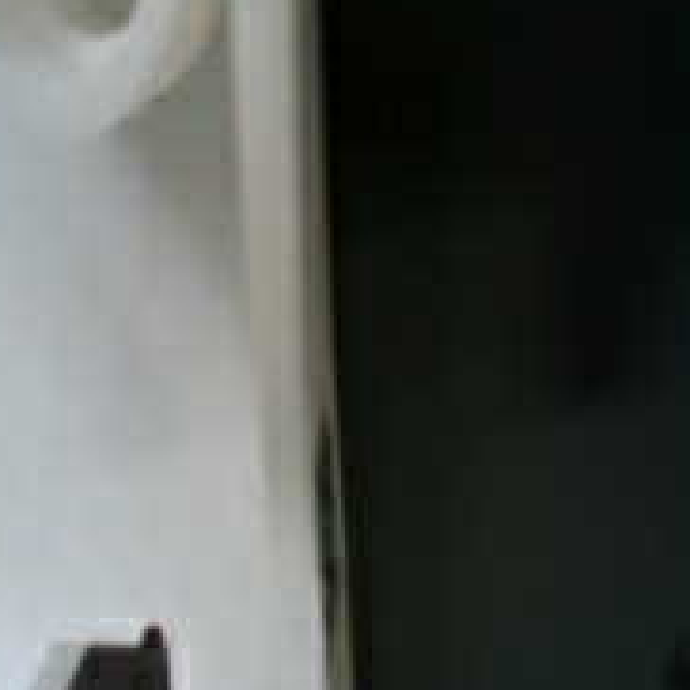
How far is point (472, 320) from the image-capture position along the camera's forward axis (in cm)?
10.8

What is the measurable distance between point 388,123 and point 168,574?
0.213ft

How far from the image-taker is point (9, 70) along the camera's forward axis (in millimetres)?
97

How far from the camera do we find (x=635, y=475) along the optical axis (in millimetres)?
112

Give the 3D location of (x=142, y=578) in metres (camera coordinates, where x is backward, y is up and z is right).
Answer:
(-0.119, -0.026, -0.040)

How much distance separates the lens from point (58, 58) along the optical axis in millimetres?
96

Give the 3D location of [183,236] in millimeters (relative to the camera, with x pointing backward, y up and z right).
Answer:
(-106, 11, -28)

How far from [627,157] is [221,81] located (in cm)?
6.9

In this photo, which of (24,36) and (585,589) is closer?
(24,36)

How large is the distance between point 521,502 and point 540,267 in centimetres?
2.6

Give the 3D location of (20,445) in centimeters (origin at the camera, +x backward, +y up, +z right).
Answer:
(-11.5, -1.1, -6.0)

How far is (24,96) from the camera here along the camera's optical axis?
0.098 metres

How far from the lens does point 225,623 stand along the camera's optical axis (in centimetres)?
12.0

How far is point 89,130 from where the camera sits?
10.0 cm

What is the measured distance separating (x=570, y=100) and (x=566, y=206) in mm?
10

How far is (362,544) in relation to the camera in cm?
11.7

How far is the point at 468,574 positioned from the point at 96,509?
72 millimetres

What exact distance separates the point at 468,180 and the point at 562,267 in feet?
0.064

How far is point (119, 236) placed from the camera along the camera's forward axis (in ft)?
0.349
